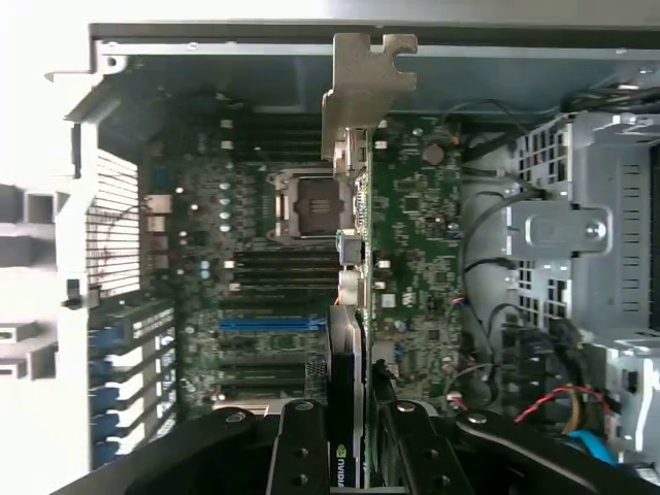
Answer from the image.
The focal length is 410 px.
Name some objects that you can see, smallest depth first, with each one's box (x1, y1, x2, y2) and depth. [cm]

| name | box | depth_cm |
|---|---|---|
| grey plastic part | [507, 200, 610, 261] | 32.8 |
| green computer motherboard | [151, 110, 461, 418] | 39.8 |
| cpu socket | [267, 168, 353, 245] | 40.1 |

